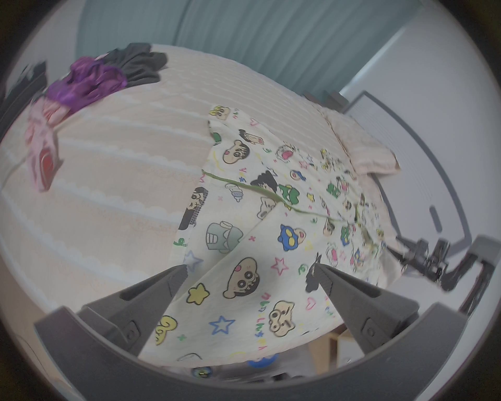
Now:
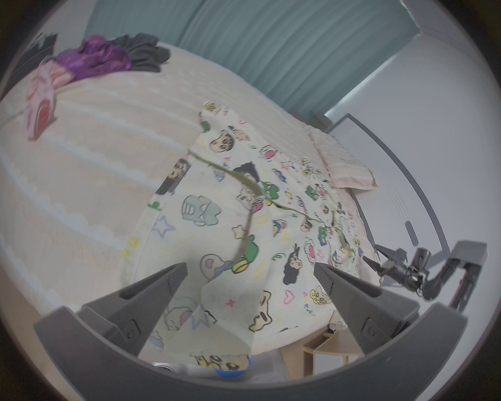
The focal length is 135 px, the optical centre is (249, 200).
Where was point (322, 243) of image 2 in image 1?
[344, 244]
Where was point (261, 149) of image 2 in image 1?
[277, 151]
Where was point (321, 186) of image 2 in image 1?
[343, 178]
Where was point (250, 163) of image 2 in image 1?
[267, 172]
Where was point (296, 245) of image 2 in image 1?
[318, 254]
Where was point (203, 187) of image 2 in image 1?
[223, 211]
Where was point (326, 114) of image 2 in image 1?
[340, 93]
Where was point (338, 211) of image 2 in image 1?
[361, 204]
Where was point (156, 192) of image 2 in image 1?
[179, 227]
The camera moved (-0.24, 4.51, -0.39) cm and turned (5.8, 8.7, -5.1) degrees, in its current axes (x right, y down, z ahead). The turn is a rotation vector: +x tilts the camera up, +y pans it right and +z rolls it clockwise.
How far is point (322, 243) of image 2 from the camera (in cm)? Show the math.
Match in image 1: (344, 244)
Lens distortion: too large to triangulate
Depth ≈ 27.5 cm
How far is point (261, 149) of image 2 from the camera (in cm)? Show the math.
Match in image 1: (277, 151)
Lens distortion: small
Corrected for the turn = (277, 151) rotated by (-5.8, -8.7, 5.1) degrees = (259, 168)
Disparity in y = 168 − 149 = 19 px
Pixels from centre = 168 − 200 = -32 px
Depth = (focal length × move down − pixels from centre × move ahead) ÷ disparity = (135 × 4.51 − (-32) × (-0.39)) ÷ 19 = (608.85 − 12.48) ÷ 19 = 596.37 ÷ 19 = 31.4 cm
